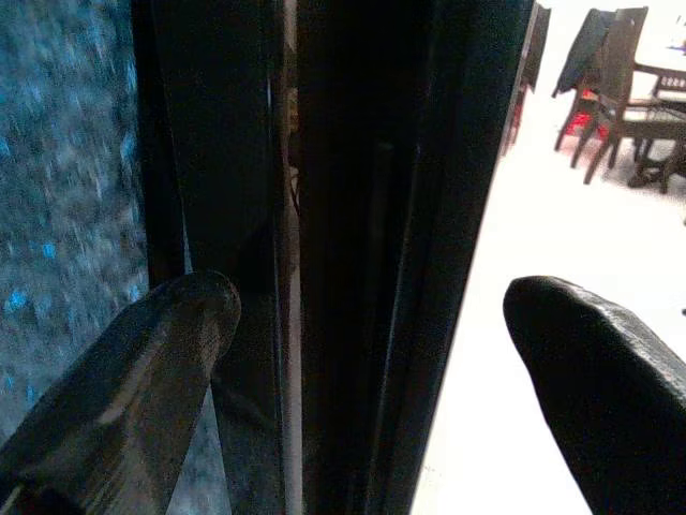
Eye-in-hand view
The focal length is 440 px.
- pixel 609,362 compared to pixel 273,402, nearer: Pixel 609,362.
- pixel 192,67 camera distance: 3.4 in.
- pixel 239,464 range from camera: 5.9 in.
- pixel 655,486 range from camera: 2.8 in.
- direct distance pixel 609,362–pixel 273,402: 3.7 in.
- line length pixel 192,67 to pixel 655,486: 4.4 in.
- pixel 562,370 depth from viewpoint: 3.1 in.
